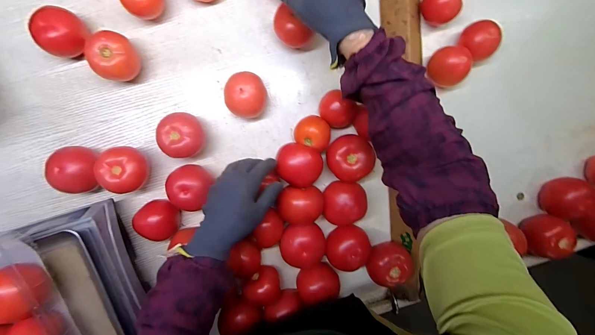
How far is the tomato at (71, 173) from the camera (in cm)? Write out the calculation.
Edge pixels: (44, 170), (93, 170)
Actual size ≈ 7.9 cm
Size in the image = 93 - 44 = 49 px
Focal length ≈ 270 px
Distance = focal length × actual size / size in the image = 270 × 7.9 / 49 = 43.5 cm
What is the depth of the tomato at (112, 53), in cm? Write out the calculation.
Edge pixels: (84, 56), (140, 56)
Actual size ≈ 8.6 cm
Size in the image = 140 - 84 = 56 px
Distance = focal length × actual size / size in the image = 270 × 8.6 / 56 = 41.5 cm
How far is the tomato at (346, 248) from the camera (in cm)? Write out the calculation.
Edge pixels: (349, 224), (349, 271)
Actual size ≈ 8.4 cm
Size in the image = 271 - 224 = 47 px
Distance = focal length × actual size / size in the image = 270 × 8.4 / 47 = 48.3 cm
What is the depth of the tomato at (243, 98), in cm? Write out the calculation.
Edge pixels: (245, 71), (245, 119)
Actual size ≈ 7.7 cm
Size in the image = 119 - 71 = 48 px
Distance = focal length × actual size / size in the image = 270 × 7.7 / 48 = 43.3 cm
